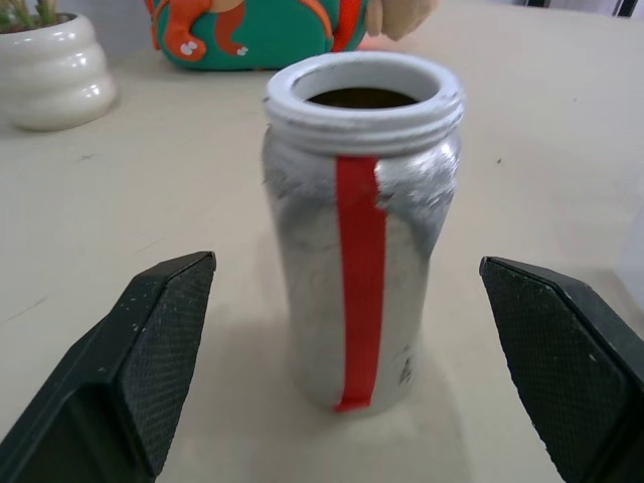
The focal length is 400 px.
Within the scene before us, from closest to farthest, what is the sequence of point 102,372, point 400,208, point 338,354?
point 102,372 < point 400,208 < point 338,354

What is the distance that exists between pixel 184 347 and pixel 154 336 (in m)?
0.014

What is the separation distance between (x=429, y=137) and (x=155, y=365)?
0.201 ft

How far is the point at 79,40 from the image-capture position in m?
0.335

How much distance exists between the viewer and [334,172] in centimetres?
7.6

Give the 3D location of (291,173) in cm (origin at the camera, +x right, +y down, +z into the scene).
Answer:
(-0.6, -1.5, 8.4)

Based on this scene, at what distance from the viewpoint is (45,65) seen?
0.314 m

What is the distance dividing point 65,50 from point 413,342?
1.196 ft

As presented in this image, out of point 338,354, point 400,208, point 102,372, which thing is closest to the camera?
point 102,372

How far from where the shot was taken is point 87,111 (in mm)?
352

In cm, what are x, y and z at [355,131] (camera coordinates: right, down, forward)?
(0.6, -2.0, 7.1)

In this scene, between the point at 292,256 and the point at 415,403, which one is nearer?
the point at 292,256

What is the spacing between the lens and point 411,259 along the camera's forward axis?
95 millimetres

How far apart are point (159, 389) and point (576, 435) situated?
0.230 feet

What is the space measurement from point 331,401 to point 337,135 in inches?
3.60

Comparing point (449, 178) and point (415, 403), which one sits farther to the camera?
point (415, 403)

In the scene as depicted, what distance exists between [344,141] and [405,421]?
3.97 inches

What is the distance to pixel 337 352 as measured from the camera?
0.112 m

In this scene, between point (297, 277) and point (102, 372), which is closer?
point (102, 372)

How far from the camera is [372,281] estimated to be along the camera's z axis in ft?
0.312

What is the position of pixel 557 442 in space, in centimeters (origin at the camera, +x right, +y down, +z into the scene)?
(4.2, 3.6, 7.1)

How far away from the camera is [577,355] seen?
2.59 inches

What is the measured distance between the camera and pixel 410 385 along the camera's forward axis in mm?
141
